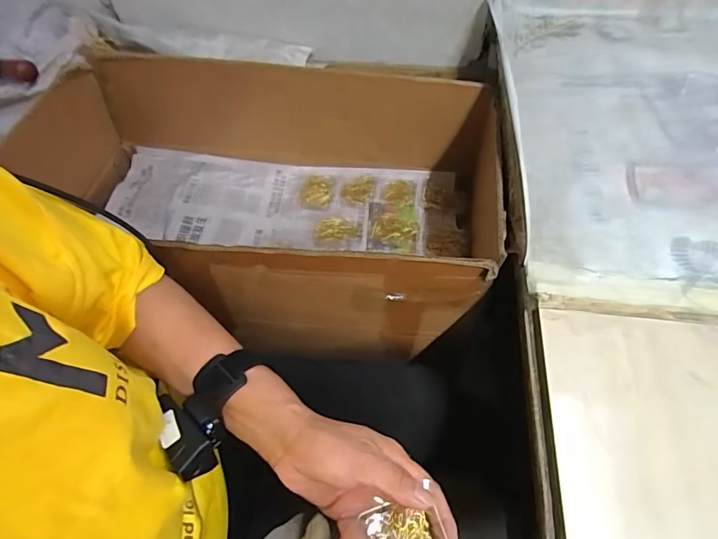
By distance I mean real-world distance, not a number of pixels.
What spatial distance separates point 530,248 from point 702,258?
155 millimetres

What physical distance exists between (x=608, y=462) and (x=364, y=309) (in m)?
0.274

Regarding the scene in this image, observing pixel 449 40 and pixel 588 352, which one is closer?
pixel 588 352

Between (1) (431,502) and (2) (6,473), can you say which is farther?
(1) (431,502)

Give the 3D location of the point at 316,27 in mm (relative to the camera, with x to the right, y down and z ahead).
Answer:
(-68, -387, 725)

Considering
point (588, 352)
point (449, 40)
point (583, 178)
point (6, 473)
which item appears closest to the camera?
point (6, 473)

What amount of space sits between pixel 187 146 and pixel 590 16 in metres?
0.648

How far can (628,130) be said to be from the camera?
1.692 feet

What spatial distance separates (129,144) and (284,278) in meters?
0.470

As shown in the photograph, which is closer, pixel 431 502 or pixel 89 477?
pixel 89 477

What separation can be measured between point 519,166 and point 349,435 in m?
0.336

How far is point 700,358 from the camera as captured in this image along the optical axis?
369mm

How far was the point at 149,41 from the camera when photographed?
694 mm

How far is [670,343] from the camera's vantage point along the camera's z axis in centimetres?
37.7

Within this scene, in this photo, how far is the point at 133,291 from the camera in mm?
366

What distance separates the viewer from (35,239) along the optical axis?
0.928 feet

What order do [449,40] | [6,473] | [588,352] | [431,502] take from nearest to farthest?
[6,473]
[431,502]
[588,352]
[449,40]

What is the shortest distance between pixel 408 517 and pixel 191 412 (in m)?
0.187

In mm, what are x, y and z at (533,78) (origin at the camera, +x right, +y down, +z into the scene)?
(224, -246, 583)

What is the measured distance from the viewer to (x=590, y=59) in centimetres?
58.8

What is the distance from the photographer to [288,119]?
27.55 inches

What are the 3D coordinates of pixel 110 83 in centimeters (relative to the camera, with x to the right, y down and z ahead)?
(-36.6, -27.4, 66.6)

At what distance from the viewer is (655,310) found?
394 mm
